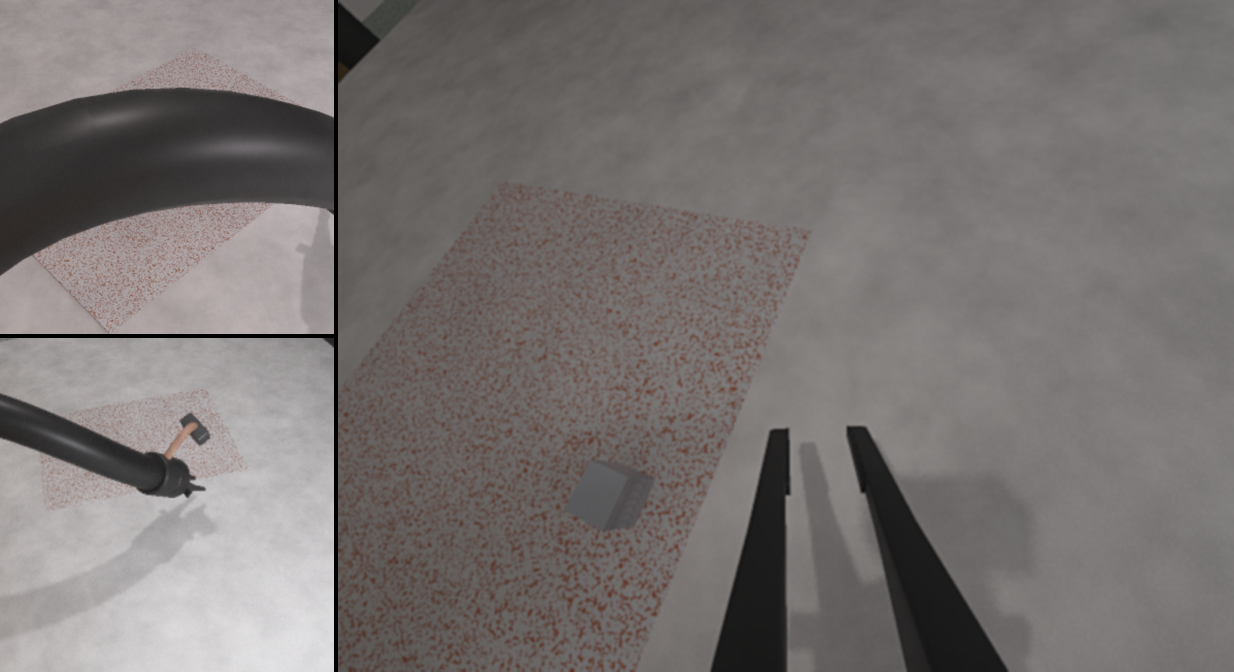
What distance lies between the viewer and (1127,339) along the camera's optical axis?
7.00 inches

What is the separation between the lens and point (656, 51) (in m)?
0.386

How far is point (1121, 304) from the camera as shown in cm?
18.5

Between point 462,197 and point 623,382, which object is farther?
point 462,197

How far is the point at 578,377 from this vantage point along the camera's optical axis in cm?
23.6

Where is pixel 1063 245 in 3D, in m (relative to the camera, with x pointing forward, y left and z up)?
(0.204, -0.158, 0.052)

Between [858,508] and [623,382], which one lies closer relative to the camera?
[858,508]

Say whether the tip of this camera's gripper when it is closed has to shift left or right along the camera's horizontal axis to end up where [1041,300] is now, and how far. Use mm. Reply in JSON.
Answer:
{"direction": "right", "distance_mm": 126}

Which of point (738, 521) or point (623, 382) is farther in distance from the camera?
point (623, 382)

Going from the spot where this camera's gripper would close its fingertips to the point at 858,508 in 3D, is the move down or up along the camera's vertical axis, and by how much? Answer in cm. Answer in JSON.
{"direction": "down", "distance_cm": 4.4}

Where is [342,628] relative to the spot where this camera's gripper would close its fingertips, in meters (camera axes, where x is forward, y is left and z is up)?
(0.054, 0.265, -0.126)

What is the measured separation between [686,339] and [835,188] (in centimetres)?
15.0

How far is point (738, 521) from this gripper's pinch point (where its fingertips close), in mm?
75

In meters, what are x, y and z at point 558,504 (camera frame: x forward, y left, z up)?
(0.204, 0.130, -0.097)

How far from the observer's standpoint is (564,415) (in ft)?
0.745

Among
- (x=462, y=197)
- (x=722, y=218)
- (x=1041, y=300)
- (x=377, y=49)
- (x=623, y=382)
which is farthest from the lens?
(x=377, y=49)

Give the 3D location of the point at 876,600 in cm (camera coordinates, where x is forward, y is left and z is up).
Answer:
(15.8, -4.0, -11.8)

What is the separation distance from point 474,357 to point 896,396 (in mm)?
298

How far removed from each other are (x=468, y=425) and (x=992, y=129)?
41.0cm

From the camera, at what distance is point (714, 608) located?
170 mm

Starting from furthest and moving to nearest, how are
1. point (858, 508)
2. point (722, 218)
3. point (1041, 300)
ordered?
point (722, 218) → point (1041, 300) → point (858, 508)

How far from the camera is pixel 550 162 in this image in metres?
0.346

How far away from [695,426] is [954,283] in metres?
0.172

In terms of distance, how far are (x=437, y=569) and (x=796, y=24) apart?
0.508 m

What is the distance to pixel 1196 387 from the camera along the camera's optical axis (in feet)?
0.538

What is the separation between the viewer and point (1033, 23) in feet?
0.917

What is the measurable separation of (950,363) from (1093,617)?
114 millimetres
